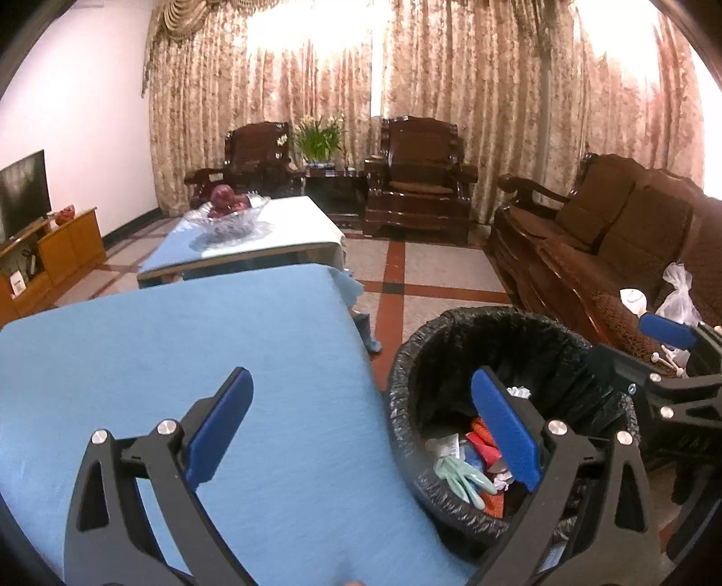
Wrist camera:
### Need depth of the spot at pixel (392, 295) from the camera. [feet]
The camera sees the spot at pixel (392, 295) at a depth of 4.6 feet.

### Need depth of the spot at pixel (473, 154) from the camera. [feet]
The camera sees the spot at pixel (473, 154) at a depth of 7.6 feet.

### Need depth of the spot at pixel (526, 300) from the camera. [feet]
The camera sees the spot at pixel (526, 300) at a depth of 3.8 feet.

### Need depth of the spot at pixel (575, 186) from the camera. [feet]
The camera sees the spot at pixel (575, 186) at a depth of 4.9 feet.

